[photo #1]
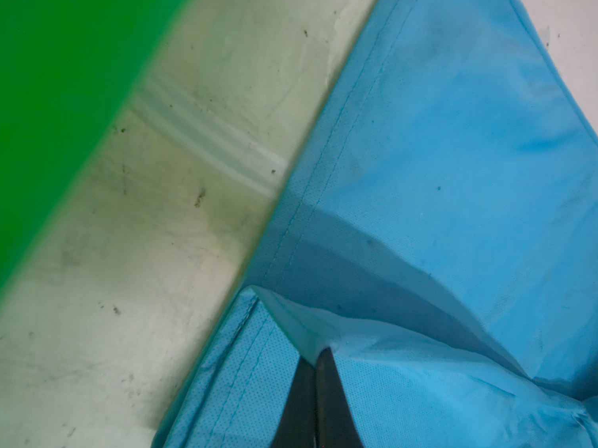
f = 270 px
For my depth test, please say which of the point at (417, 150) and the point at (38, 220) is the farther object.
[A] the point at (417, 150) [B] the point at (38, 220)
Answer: A
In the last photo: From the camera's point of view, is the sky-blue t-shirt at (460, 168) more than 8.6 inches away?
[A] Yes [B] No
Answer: B
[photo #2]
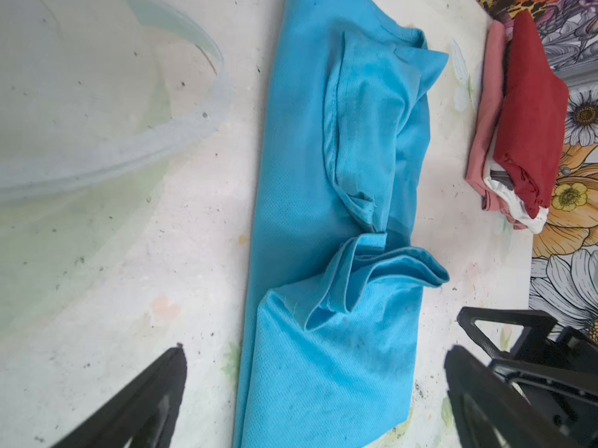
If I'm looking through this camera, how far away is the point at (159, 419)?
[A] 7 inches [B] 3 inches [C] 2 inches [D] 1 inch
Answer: B
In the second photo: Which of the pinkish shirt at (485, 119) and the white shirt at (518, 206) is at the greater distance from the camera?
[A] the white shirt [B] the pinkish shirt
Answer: A
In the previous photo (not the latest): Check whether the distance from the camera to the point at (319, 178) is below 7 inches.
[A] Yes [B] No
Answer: A
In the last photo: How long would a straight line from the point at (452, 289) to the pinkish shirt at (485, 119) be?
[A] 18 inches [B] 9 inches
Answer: B
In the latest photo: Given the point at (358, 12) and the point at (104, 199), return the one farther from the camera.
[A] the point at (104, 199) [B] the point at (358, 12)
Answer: B
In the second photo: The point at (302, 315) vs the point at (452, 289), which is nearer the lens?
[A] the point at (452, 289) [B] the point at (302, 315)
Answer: B
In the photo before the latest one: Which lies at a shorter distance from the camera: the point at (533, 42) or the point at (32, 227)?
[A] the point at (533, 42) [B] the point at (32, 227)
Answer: B
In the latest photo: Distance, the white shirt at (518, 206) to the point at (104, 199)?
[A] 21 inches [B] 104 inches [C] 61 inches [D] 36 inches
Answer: A
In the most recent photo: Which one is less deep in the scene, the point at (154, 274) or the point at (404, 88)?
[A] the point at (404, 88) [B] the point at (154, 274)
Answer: B
